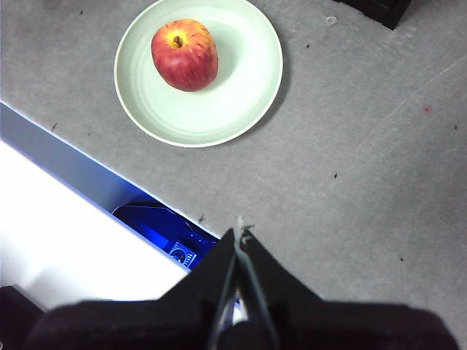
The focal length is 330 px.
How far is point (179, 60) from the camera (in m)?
0.341
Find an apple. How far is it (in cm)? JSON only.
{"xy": [184, 51], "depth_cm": 34.0}
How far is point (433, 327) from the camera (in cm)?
5.4
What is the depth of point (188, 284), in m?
0.086
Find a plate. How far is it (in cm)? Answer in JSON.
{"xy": [206, 117], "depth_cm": 39.5}
